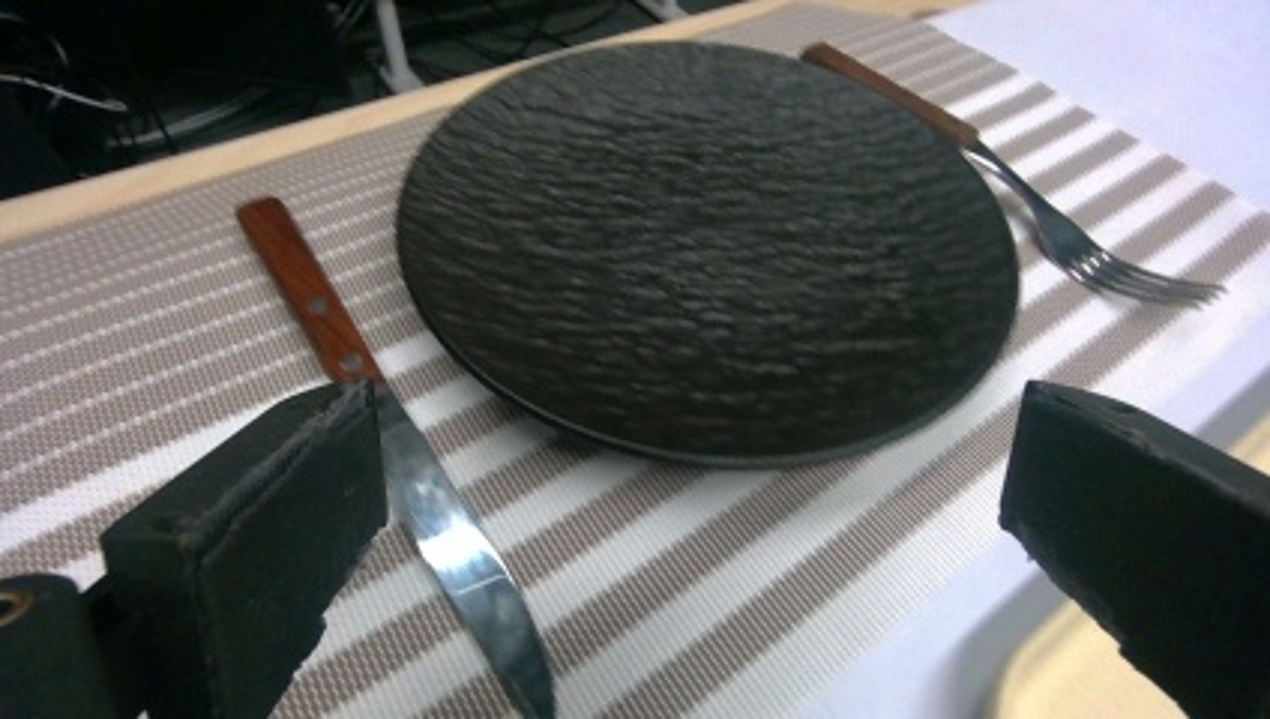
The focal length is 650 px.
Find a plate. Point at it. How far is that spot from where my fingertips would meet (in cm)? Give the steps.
Where the fingertips would meet: pixel (690, 403), depth ≈ 11.4 cm
Plate: pixel (708, 247), depth ≈ 23.2 cm
Ahead = object depth − fingertip depth = 23.2 − 11.4 = 11.8 cm
Right of the fingertips ≈ 1.7 cm
Down from the fingertips ≈ -4.8 cm
Distance = √(ahead² + right² + down²) = √(11.8² + 1.7² + (-4.8)²) = 12.9 cm
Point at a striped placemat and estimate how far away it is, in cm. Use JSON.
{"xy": [720, 582], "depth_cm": 16.9}
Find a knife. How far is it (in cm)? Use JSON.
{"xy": [477, 585], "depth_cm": 16.2}
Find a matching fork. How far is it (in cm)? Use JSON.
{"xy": [1094, 268], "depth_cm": 25.0}
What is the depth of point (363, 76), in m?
1.442
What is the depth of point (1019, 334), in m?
0.228
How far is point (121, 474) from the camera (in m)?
0.175
